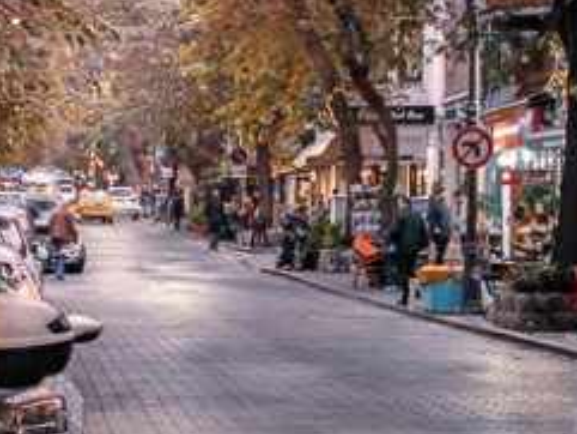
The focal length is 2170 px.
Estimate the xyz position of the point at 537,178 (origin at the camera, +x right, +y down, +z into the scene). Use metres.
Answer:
(5.45, -0.84, 48.14)

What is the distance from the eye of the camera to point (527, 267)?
3103 centimetres

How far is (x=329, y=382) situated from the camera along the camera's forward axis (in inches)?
783

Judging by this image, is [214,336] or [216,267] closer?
[214,336]

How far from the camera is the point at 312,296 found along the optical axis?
39.5 m

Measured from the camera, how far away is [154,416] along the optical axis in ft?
54.7

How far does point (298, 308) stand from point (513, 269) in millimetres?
3704

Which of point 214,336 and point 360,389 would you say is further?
point 214,336

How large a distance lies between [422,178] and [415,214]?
3072 centimetres

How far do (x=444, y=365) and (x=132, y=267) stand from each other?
29.0m

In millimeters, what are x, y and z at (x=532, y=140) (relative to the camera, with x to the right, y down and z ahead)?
(5361, -1682, 48337)

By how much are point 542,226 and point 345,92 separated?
6765 millimetres

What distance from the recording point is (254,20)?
1683 inches

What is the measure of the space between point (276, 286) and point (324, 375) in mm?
22720

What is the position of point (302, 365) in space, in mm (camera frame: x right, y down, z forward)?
(143, 1494, 21868)

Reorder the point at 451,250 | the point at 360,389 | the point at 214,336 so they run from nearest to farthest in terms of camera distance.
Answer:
1. the point at 360,389
2. the point at 214,336
3. the point at 451,250

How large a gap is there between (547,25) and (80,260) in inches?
669

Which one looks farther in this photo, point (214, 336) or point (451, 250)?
point (451, 250)

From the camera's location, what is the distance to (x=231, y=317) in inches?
1205

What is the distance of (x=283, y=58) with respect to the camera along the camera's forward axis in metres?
43.7

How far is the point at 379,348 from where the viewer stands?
2488 cm

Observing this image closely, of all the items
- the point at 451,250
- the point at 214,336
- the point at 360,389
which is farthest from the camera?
the point at 451,250

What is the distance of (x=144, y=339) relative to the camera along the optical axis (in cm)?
2554
